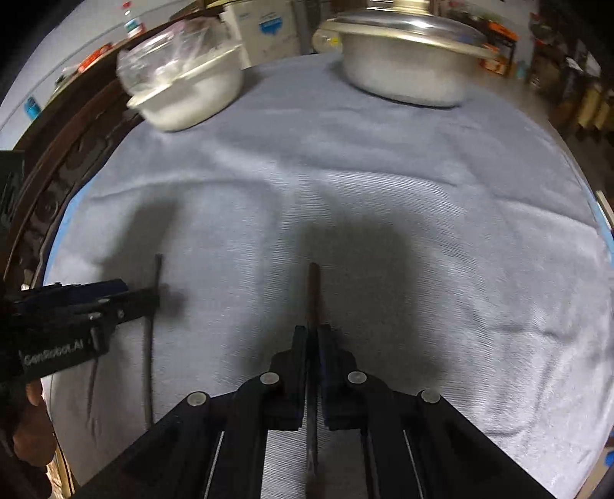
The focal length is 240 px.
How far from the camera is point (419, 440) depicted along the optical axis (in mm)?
52

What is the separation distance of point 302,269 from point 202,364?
8.6 cm

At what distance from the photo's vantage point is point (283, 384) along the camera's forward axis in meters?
0.074

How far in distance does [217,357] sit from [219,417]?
0.236 feet

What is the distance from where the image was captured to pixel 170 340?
0.135 meters

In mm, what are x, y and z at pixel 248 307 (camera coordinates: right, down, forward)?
(-37, 22, 137)

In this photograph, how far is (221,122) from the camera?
234mm

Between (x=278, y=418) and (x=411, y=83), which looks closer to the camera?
(x=278, y=418)

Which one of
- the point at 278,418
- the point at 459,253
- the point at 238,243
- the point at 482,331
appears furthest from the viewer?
the point at 238,243

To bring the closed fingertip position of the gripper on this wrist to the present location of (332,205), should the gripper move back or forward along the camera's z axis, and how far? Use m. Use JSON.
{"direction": "forward", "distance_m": 0.027}

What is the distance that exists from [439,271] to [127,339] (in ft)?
0.754

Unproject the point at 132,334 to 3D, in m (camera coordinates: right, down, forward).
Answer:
(-0.139, 0.050, 0.140)

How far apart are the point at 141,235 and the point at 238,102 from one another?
0.223 metres

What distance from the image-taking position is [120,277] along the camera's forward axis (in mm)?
164

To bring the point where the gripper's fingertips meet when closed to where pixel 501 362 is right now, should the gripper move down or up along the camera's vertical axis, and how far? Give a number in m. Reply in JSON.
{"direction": "down", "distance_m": 0.019}

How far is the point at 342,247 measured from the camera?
14.4 centimetres

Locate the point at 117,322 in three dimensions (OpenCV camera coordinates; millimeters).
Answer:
(-112, 30, 100)

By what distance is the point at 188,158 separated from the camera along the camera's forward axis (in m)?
0.212

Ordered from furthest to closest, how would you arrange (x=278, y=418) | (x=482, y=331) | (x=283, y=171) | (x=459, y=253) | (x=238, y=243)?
(x=283, y=171) → (x=238, y=243) → (x=459, y=253) → (x=482, y=331) → (x=278, y=418)

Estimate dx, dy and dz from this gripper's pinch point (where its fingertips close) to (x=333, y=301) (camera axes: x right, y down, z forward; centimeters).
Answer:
(1.2, -1.9, 0.2)

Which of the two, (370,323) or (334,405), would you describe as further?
(370,323)

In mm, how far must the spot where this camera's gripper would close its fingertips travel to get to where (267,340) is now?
26

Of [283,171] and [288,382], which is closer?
[288,382]

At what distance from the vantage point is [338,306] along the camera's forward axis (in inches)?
5.12

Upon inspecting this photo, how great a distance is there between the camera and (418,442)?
0.052 m

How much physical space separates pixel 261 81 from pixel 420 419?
1.414ft

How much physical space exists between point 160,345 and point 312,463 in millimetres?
124
